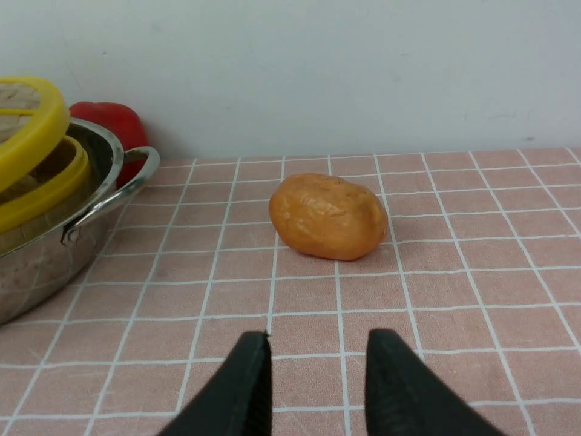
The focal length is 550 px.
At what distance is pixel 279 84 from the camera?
1.643 ft

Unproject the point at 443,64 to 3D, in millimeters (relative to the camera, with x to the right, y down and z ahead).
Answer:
(133, -134, 480)

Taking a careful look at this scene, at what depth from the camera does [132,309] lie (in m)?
0.36

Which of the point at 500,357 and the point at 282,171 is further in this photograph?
the point at 282,171

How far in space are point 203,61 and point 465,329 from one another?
1.059 feet

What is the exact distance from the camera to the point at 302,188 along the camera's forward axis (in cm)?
37.2

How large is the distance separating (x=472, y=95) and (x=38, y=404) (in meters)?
0.42

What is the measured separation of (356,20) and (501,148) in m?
0.19

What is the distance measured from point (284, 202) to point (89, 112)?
211mm

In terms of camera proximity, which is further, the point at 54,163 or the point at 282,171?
the point at 282,171

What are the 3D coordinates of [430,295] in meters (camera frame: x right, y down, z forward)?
(0.088, 0.048, 0.344)

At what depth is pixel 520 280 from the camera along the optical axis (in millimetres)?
348

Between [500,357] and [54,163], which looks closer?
[500,357]

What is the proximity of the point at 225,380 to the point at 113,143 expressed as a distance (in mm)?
328

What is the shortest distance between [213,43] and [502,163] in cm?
27.0

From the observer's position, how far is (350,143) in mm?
532

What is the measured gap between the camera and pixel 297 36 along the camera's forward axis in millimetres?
473

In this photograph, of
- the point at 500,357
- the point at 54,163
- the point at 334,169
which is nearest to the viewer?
the point at 500,357

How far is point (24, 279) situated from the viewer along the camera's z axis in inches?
12.75

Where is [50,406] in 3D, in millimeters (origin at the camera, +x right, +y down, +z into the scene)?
(-130, 102, 296)

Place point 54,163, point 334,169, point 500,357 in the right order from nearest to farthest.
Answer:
point 500,357
point 54,163
point 334,169

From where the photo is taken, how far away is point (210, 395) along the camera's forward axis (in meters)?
0.09

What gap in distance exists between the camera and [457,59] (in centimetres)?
47.8
